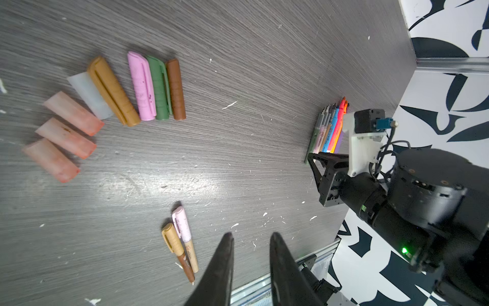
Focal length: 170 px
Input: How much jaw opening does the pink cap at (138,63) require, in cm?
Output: 1.8 centimeters or so.
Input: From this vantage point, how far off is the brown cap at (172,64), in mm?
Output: Approximately 170 millimeters.
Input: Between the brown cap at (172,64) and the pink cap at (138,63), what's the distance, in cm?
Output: About 2.9 centimeters.
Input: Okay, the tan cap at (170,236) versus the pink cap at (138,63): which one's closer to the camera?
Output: The pink cap is closer.
